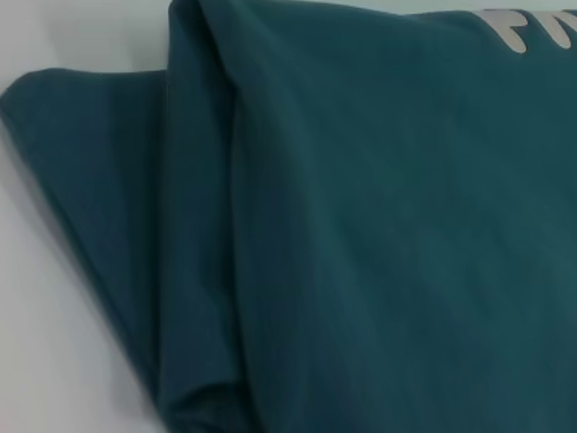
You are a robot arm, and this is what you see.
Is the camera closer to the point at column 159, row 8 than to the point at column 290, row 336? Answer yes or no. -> no
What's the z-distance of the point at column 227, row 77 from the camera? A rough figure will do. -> ~30cm
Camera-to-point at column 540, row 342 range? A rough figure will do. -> ~30cm
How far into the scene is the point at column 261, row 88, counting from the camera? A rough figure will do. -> ~29cm
